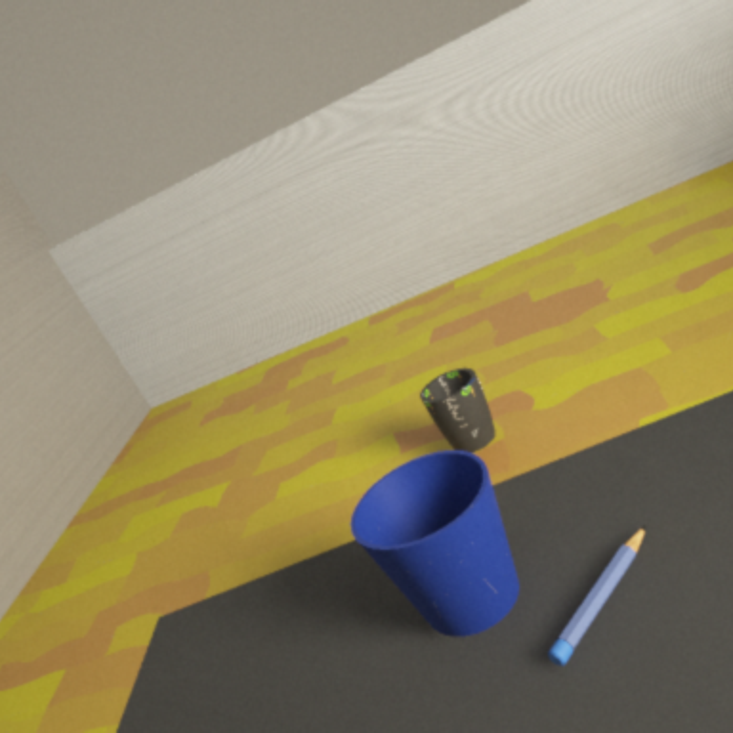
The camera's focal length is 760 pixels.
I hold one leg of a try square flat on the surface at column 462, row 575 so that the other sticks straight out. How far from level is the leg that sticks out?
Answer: 9°
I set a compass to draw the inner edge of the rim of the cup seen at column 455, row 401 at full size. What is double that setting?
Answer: 1.7 inches
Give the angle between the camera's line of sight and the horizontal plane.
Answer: 20°
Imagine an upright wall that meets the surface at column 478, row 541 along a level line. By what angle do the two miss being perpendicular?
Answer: 81°
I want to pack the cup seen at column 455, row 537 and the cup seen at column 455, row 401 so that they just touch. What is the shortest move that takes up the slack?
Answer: 4.9 inches
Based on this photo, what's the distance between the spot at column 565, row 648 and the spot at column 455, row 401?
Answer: 9.5 inches
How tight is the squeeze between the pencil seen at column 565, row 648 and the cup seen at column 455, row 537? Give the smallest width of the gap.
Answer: 1.7 inches
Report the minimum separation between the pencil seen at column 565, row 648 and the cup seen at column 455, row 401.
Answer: 7.3 inches
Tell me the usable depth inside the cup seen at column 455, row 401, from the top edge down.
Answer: 2.2 inches
